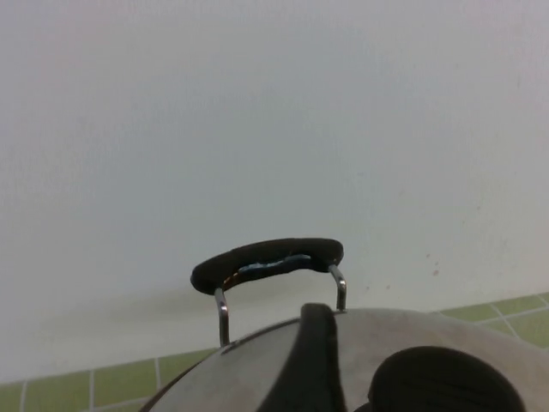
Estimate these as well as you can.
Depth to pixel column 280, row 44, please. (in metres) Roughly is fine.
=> 0.31 metres
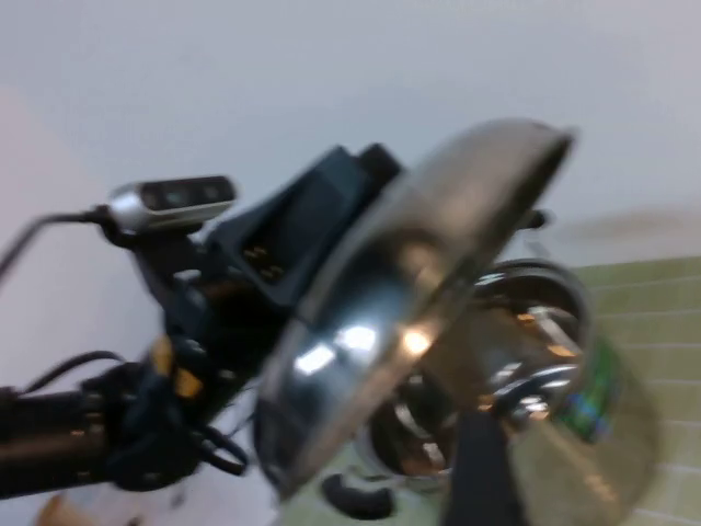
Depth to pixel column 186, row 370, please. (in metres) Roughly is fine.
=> 0.33 metres
